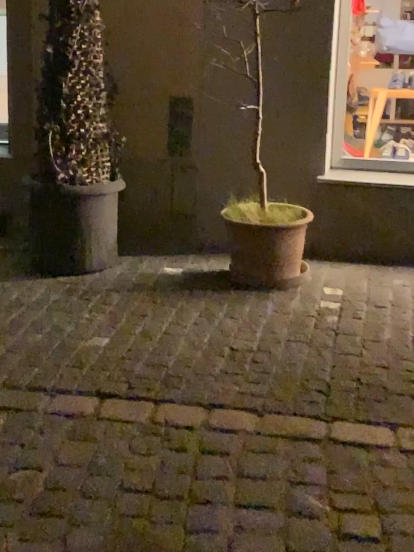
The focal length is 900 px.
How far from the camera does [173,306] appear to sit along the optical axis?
14.7 feet

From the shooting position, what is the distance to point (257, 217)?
4.63m

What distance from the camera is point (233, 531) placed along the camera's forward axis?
270cm

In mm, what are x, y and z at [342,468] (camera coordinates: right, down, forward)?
(442, 624, 3084)

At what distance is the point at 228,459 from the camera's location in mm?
3124

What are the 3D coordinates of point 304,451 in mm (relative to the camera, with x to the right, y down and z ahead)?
(329, 591, 3188)

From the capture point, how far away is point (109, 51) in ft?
15.9

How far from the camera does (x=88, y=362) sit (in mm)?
3895

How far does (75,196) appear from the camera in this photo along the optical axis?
16.0ft

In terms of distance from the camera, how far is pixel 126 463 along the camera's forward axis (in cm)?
308

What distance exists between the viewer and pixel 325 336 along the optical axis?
4.13m
